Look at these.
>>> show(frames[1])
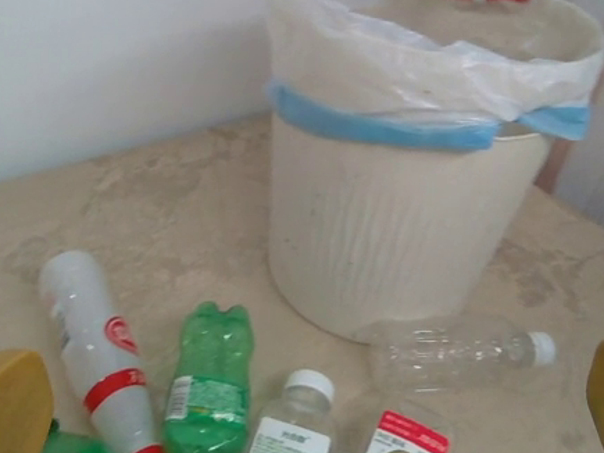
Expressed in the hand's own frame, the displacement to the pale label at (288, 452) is 17 mm left, 271 mm down and 183 mm forward.
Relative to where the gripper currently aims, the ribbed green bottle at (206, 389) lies 77 mm left and 242 mm down.
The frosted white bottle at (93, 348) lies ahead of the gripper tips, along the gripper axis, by 242 mm.
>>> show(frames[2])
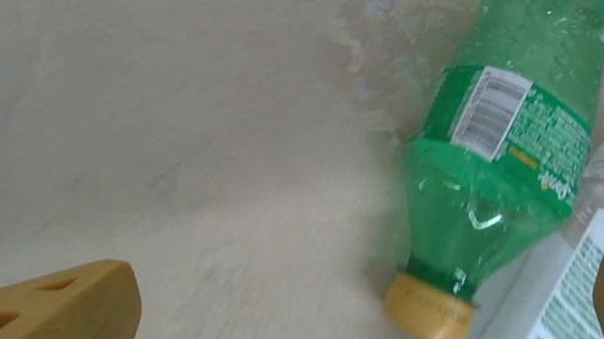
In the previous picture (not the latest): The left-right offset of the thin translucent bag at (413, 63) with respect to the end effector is 58 mm right.
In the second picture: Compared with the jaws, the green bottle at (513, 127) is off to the right.
